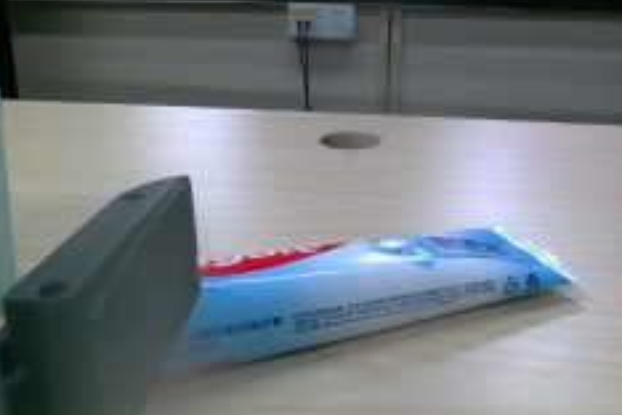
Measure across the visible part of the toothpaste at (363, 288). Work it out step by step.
Actual size ≈ 3.6 cm
Edge pixels: (354, 243), (372, 331)
Size in pixels = √((372 − 354)² + (331 − 243)²) = 90 px
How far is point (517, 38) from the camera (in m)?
1.410
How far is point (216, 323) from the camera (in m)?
0.190
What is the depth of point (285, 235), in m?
0.302
